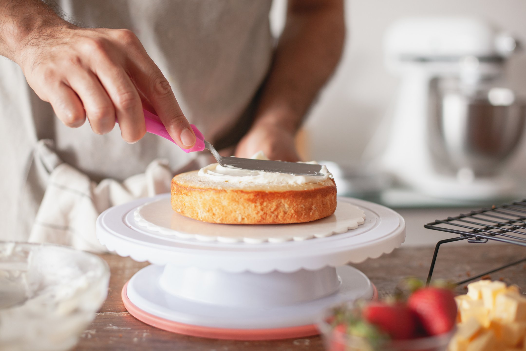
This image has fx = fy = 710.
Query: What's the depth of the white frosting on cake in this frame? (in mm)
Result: 671
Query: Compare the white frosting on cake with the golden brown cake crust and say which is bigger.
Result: golden brown cake crust
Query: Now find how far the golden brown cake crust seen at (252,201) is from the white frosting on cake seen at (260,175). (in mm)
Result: 45
